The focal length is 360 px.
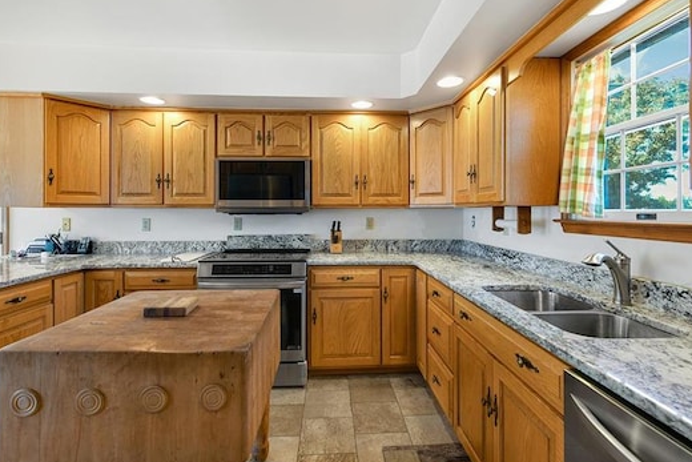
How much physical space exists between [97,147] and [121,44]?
0.88 metres

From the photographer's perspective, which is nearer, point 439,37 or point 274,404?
point 439,37

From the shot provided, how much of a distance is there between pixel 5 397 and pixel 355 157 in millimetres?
2584

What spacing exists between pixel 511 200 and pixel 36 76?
337 centimetres

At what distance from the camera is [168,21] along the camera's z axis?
2223 millimetres

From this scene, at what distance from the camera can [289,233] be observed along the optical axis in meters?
3.45

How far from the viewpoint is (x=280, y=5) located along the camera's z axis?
6.67 ft

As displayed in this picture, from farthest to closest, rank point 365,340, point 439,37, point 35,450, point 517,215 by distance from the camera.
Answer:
1. point 365,340
2. point 517,215
3. point 439,37
4. point 35,450

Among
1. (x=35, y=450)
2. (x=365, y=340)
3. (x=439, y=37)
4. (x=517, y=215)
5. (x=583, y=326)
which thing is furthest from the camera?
(x=365, y=340)

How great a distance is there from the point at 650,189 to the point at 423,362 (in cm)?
177

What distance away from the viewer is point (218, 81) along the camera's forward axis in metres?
2.66

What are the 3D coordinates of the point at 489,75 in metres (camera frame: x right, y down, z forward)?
(0.90, -0.98, 2.21)

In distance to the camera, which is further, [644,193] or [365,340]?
[365,340]

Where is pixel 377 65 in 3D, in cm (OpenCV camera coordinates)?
(24, -128, 272)

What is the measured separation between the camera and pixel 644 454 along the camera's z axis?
81 centimetres

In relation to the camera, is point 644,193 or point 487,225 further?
point 487,225

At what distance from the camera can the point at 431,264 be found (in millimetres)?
2696

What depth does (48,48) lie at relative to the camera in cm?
256

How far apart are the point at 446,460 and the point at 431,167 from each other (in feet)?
6.70

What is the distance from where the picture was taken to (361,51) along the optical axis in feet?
8.68

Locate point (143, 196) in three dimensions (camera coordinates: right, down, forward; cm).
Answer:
(-172, -30, 306)

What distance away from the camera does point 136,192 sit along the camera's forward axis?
3049mm

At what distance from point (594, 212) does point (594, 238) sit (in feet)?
0.46
